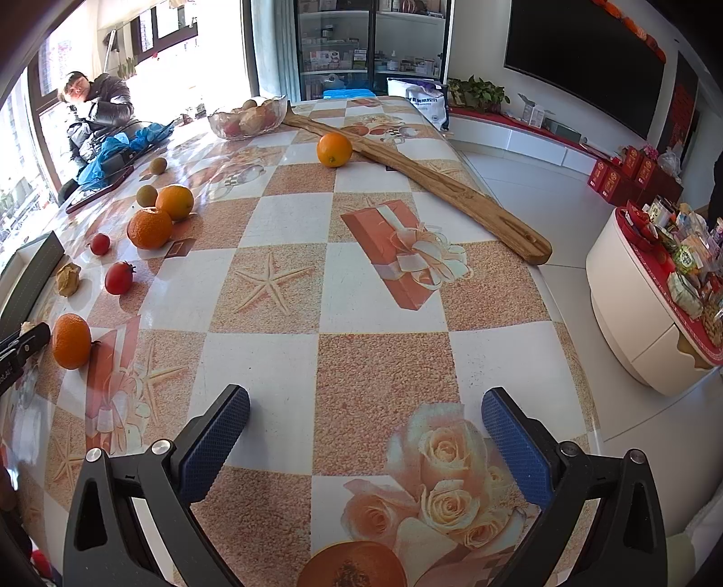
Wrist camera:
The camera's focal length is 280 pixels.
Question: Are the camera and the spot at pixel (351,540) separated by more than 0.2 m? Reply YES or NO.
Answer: NO.

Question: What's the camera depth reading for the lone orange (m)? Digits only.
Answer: 0.223

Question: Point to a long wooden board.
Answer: (420,181)

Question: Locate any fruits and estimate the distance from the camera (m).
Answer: (149,228), 0.155 m

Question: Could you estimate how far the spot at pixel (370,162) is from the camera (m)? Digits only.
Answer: 0.250

